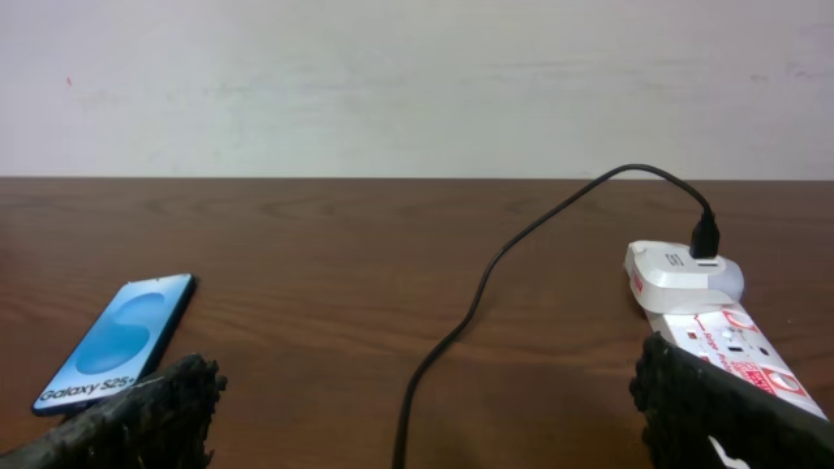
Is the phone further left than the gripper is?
Yes.
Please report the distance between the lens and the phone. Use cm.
33.9 centimeters.
